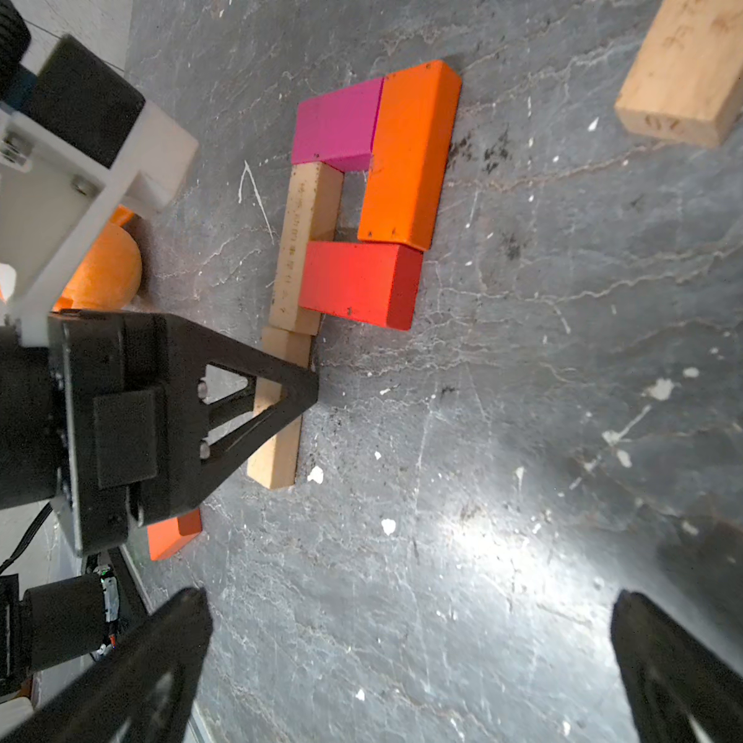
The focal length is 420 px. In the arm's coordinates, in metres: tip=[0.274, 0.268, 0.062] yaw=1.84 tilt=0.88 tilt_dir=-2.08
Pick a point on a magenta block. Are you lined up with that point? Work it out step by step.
Magenta block: at (337, 117)
Spot straight below the gripper: (525, 554)
Gap right in the image ≈ -0.076 m
Gap up in the image ≈ 0.166 m
Image right, in the arm's axes = (cos(yaw), sin(yaw)) = (cos(1.84), sin(1.84)) = (-0.266, 0.964)
Image up, in the arm's axes = (-sin(yaw), cos(yaw)) = (-0.964, -0.266)
Move = gap right × image right + gap up × image up = -0.076 × (-0.266, 0.964) + 0.166 × (-0.964, -0.266) = (-0.140, -0.117) m
New position = tip + move = (0.274, 0.268) + (-0.140, -0.117) = (0.134, 0.151) m
Length of the move = √((-0.140)² + (-0.117)²) = 0.182 m
Lined up (within 0.02 m)? 0.182 ≥ 0.02, so no
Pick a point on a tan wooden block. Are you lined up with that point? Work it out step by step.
Tan wooden block: at (708, 44)
Spot straight below the gripper: (525, 554)
Gap right in the image ≈ 0.058 m
Gap up in the image ≈ 0.121 m
Image right, in the arm's axes = (cos(yaw), sin(yaw)) = (cos(1.84), sin(1.84)) = (-0.266, 0.964)
Image up, in the arm's axes = (-sin(yaw), cos(yaw)) = (-0.964, -0.266)
Move = gap right × image right + gap up × image up = 0.058 × (-0.266, 0.964) + 0.121 × (-0.964, -0.266) = (-0.132, 0.024) m
New position = tip + move = (0.274, 0.268) + (-0.132, 0.024) = (0.142, 0.292) m
Length of the move = √((-0.132)² + 0.024²) = 0.134 m
Lined up (within 0.02 m)? 0.134 ≥ 0.02, so no
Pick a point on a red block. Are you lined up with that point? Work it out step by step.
Red block: at (358, 277)
Spot straight below the gripper: (525, 554)
Gap right in the image ≈ -0.063 m
Gap up in the image ≈ 0.095 m
Image right, in the arm's axes = (cos(yaw), sin(yaw)) = (cos(1.84), sin(1.84)) = (-0.266, 0.964)
Image up, in the arm's axes = (-sin(yaw), cos(yaw)) = (-0.964, -0.266)
Move = gap right × image right + gap up × image up = -0.063 × (-0.266, 0.964) + 0.095 × (-0.964, -0.266) = (-0.075, -0.086) m
New position = tip + move = (0.274, 0.268) + (-0.075, -0.086) = (0.199, 0.182) m
Length of the move = √((-0.075)² + (-0.086)²) = 0.114 m
Lined up (within 0.02 m)? 0.114 ≥ 0.02, so no
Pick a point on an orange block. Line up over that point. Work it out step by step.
Orange block: at (420, 96)
Spot straight below the gripper: (525, 554)
Gap right in the image ≈ -0.028 m
Gap up in the image ≈ 0.151 m
Image right, in the arm's axes = (cos(yaw), sin(yaw)) = (cos(1.84), sin(1.84)) = (-0.266, 0.964)
Image up, in the arm's axes = (-sin(yaw), cos(yaw)) = (-0.964, -0.266)
Move = gap right × image right + gap up × image up = -0.028 × (-0.266, 0.964) + 0.151 × (-0.964, -0.266) = (-0.138, -0.067) m
New position = tip + move = (0.274, 0.268) + (-0.138, -0.067) = (0.136, 0.201) m
Length of the move = √((-0.138)² + (-0.067)²) = 0.153 m
Lined up already (within 0.02 m)? 0.153 ≥ 0.02, so no
